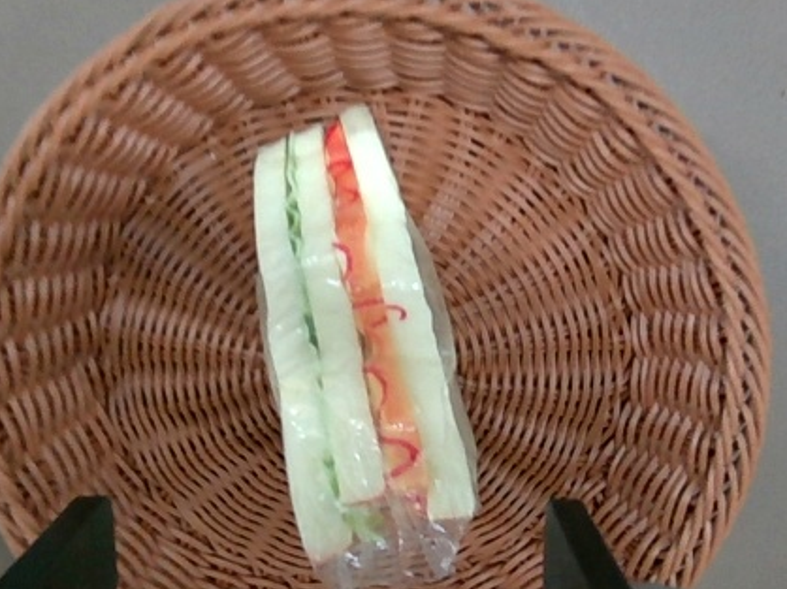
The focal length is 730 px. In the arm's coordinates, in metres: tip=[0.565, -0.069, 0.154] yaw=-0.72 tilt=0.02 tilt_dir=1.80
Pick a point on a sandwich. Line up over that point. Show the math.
Sandwich: at (353, 332)
Going straight down, the gripper lands at: (347, 442)
Offset right in the picture ≈ 0.002 m
Offset up in the picture ≈ 0.028 m
Picture right, in the arm's axes = (cos(yaw), sin(yaw)) = (cos(-0.72), sin(-0.72)) = (0.752, -0.659)
Picture up, in the arm's axes = (-sin(yaw), cos(yaw)) = (0.659, 0.752)
Move = offset right × picture right + offset up × picture up = 0.002 × (0.752, -0.659) + 0.028 × (0.659, 0.752) = (0.020, 0.020) m
New position = tip + move = (0.565, -0.069) + (0.020, 0.020) = (0.585, -0.049) m
Distance to move = √(0.020² + 0.020²) = 0.028 m
Lined up already (within 0.02 m)? 0.028 ≥ 0.02, so no
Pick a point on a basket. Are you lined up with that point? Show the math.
Basket: at (592, 268)
Going straight down, the gripper lands at: (347, 442)
Offset right in the picture ≈ 0.093 m
Offset up in the picture ≈ 0.035 m
Picture right, in the arm's axes = (cos(yaw), sin(yaw)) = (cos(-0.72), sin(-0.72)) = (0.752, -0.659)
Picture up, in the arm's axes = (-sin(yaw), cos(yaw)) = (0.659, 0.752)
Move = offset right × picture right + offset up × picture up = 0.093 × (0.752, -0.659) + 0.035 × (0.659, 0.752) = (0.093, -0.035) m
New position = tip + move = (0.565, -0.069) + (0.093, -0.035) = (0.658, -0.104) m
Distance to move = √(0.093² + (-0.035)²) = 0.099 m
Lined up (within 0.02 m)? 0.099 ≥ 0.02, so no
